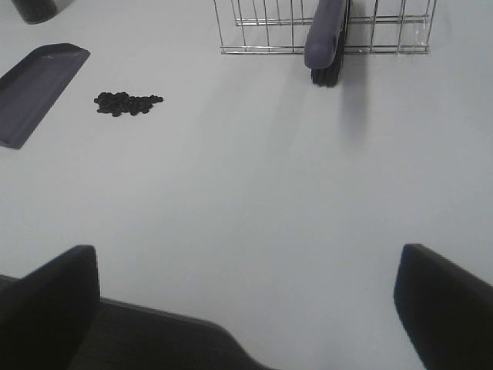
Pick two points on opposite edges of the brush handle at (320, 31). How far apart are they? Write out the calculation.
Physical span ≈ 2.7 cm
Edges: (310, 29), (338, 36)
Span in the image = sqrt((338 - 310)^2 + (36 - 29)^2) = 29 px
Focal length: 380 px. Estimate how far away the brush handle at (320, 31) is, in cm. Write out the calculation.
Distance = focal length * physical span / span in the image = 380 * 2.7 / 29 = 35.4 cm
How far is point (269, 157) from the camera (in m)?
0.449
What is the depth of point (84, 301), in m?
0.110
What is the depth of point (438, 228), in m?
0.366
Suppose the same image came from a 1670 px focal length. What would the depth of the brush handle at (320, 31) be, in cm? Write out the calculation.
Distance = focal length * physical span / span in the image = 1670 * 2.7 / 29 = 155.5 cm
